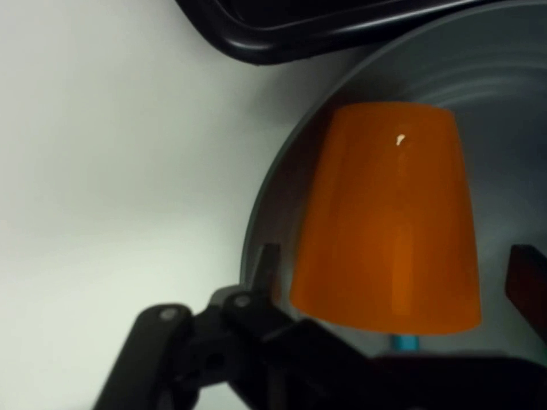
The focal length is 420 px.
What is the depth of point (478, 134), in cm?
20.2
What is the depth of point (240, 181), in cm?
21.0
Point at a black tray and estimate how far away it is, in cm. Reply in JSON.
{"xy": [264, 30], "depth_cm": 16.9}
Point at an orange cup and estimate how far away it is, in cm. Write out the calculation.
Pixel: (384, 280)
Edges: (385, 102), (385, 332)
Size in pixels = 332 - 102 = 230 px
Actual size ~ 8.1 cm
Distance from the camera = focal length * actual size / size in pixels = 420 * 8.1 / 230 = 14.8 cm
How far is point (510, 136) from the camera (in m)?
0.203
